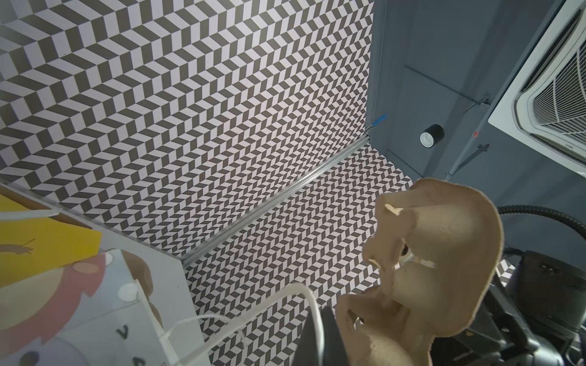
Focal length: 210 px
Query: Point 411,231 is how far from the camera (cm)? No need to be exact. Write numbers in words.
Result: Twelve centimetres
Query: Can you tell if the cassette air conditioner at 555,94 is more than 200 centimetres away from the camera?
Result: No
Query: How much distance lies between the cassette air conditioner at 555,94 and point 206,131, point to point (cm)? No need to be exact. Write numbers in words.
Result: One hundred eighty-seven centimetres
Query: distance from camera to point 306,310 (cm)? No need to be exact. Write numbers in words.
Result: Sixty-eight centimetres
Query: quick q: point 304,110 under 33 centimetres from the cam?
Result: No
Query: Could you check if point 212,30 is closer to the camera than 30 centimetres?
Result: No
